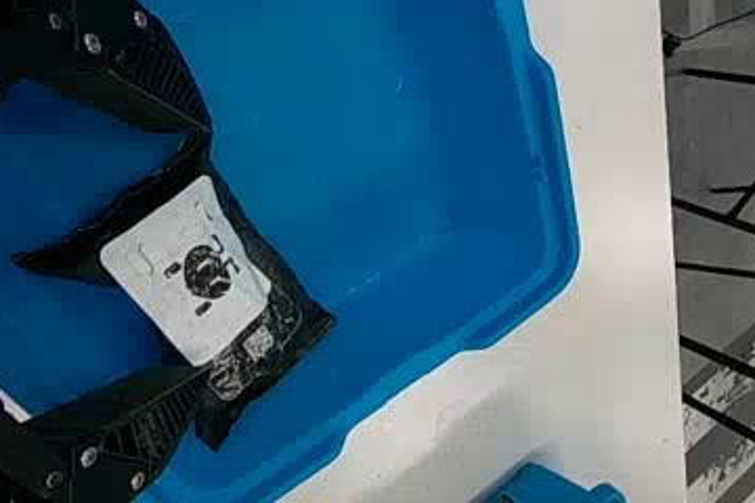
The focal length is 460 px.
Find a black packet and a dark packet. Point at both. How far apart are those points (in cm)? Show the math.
Black packet: pixel (294, 319), depth ≈ 22.7 cm
Dark packet: pixel (173, 246), depth ≈ 17.5 cm
Gap across the image ≈ 5.3 cm
Depth gap = 22.7 - 17.5 = 5.2 cm
Straight-line distance = √(gap across the image² + depth gap²) = √(5.3² + 5.2²) = 7.4 cm
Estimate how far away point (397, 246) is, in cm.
28.1
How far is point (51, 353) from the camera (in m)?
0.194
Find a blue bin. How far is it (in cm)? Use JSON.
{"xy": [382, 99], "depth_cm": 24.9}
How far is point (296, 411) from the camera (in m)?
0.218
